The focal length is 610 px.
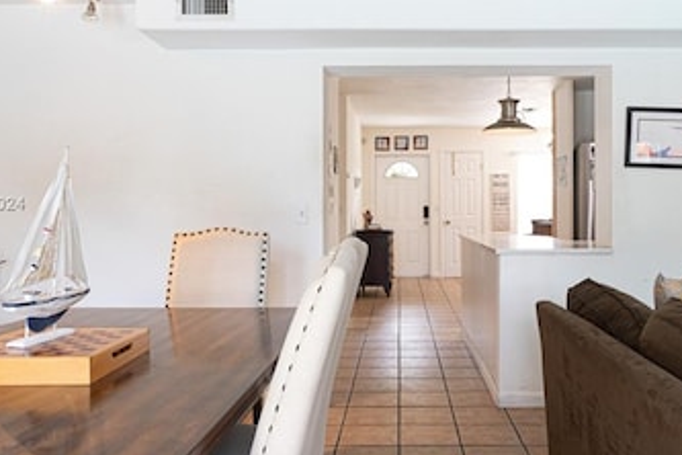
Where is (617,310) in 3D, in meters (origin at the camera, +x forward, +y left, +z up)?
(1.99, -0.94, -0.28)

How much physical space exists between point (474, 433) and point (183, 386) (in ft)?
6.56

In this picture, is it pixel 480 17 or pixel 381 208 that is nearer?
pixel 480 17

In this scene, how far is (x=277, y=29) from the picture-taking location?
3.25 m

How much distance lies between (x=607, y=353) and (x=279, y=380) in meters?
1.03

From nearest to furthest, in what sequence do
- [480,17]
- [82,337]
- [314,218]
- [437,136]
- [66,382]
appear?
[66,382], [82,337], [480,17], [314,218], [437,136]

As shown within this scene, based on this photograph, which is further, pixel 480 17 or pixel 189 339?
pixel 480 17

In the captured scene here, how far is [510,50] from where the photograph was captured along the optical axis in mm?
3493

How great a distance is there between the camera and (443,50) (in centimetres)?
354

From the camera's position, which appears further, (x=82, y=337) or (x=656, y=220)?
(x=656, y=220)

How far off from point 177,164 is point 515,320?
219cm

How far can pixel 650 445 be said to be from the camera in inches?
53.6

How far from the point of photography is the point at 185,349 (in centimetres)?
187

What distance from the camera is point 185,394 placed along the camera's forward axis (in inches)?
56.6

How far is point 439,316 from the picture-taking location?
20.2 ft

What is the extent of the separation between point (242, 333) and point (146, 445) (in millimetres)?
939

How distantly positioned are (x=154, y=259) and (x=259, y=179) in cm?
78

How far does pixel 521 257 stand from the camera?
3.44m

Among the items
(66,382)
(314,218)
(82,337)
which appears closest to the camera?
(66,382)

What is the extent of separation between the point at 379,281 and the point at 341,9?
15.6ft

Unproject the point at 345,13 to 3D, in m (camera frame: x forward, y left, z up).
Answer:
(3.18, -0.03, 1.12)

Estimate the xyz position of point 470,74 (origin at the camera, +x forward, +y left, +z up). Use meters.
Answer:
(3.75, -0.82, 0.96)

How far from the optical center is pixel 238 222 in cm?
377
